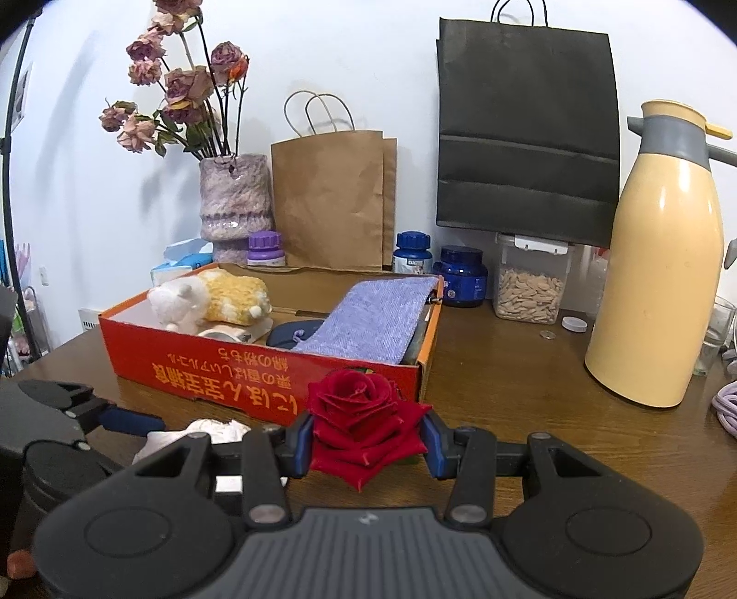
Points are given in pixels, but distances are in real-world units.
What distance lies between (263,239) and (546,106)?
1.500 feet

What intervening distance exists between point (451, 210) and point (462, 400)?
0.254m

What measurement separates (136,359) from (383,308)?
9.68 inches

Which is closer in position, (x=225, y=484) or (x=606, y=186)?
(x=225, y=484)

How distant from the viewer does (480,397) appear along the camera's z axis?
0.293 meters

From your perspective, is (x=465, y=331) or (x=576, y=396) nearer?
(x=576, y=396)

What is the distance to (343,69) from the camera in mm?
465

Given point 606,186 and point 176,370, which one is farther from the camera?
point 606,186

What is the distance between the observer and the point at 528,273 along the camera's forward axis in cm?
43.1

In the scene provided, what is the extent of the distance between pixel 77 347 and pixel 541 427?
576 mm

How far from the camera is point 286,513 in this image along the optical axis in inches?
2.18

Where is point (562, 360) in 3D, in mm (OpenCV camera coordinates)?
(224, 32, 353)

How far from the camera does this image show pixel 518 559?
0.135ft

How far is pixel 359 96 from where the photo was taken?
0.482m

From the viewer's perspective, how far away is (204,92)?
37.2 centimetres

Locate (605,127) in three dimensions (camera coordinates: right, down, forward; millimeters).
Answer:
(305, -265, 304)

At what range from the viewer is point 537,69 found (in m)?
0.312
